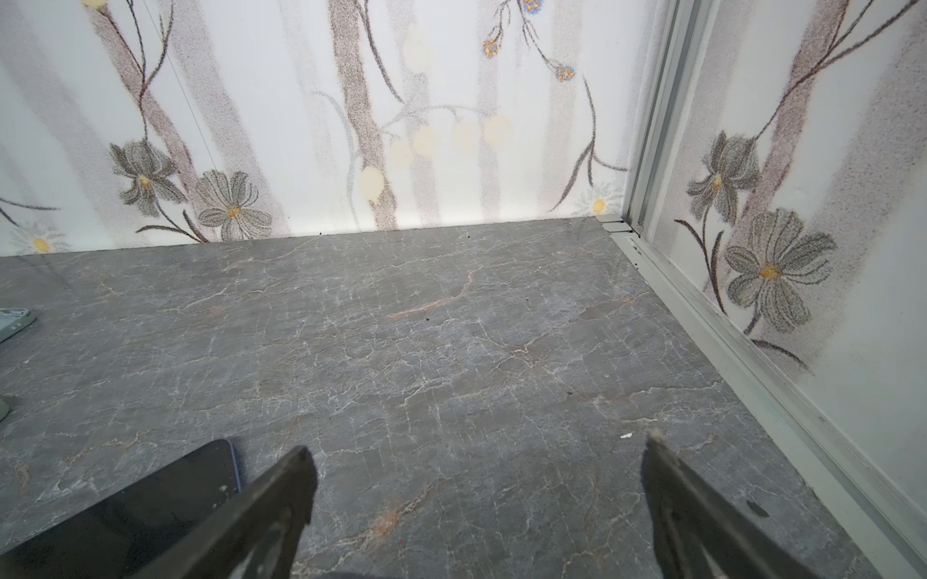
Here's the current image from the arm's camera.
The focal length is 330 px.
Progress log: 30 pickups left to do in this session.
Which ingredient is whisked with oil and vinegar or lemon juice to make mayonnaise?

Egg yolk

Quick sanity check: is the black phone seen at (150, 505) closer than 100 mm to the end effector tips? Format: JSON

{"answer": false}

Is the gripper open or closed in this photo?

The gripper is open.

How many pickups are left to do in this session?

30 pickups

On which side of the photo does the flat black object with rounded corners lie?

The left side

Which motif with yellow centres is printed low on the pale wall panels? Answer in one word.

Flowers

